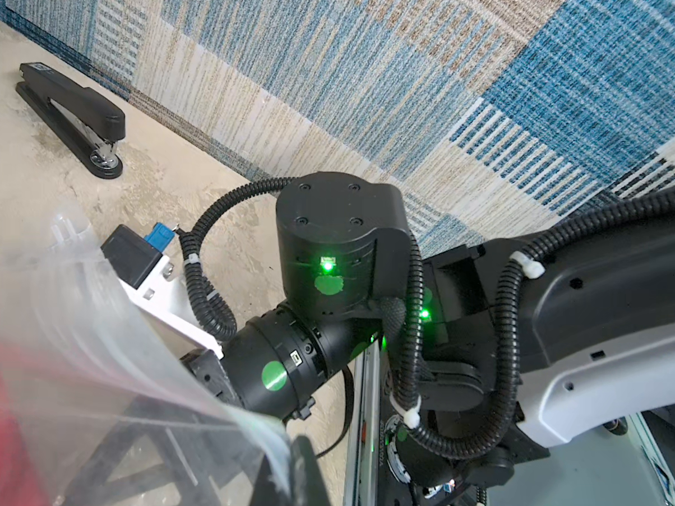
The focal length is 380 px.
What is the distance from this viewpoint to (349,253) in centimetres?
18.6

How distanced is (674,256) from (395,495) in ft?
0.97

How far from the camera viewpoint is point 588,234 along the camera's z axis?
7.85 inches

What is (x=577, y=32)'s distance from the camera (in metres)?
0.44

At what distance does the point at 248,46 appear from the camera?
48.0cm

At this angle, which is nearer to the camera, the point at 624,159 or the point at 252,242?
the point at 252,242

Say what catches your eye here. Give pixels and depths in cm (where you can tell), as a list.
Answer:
- zip strip [119, 315]
- black stapler [35, 67]: 38.0 cm

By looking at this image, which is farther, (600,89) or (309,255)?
(600,89)

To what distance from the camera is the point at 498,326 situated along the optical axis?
0.20 meters

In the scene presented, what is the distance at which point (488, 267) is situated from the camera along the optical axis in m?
0.21

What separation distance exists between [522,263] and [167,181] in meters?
0.40

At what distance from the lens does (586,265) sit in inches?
7.51

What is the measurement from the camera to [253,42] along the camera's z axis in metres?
0.47

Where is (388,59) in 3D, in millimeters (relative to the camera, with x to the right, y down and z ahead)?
(59, -224, 466)

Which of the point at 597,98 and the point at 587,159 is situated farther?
the point at 587,159

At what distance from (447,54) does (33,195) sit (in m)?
0.47

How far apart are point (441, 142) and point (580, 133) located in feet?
0.53

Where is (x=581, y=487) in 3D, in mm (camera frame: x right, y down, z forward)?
(312, 285, 546)
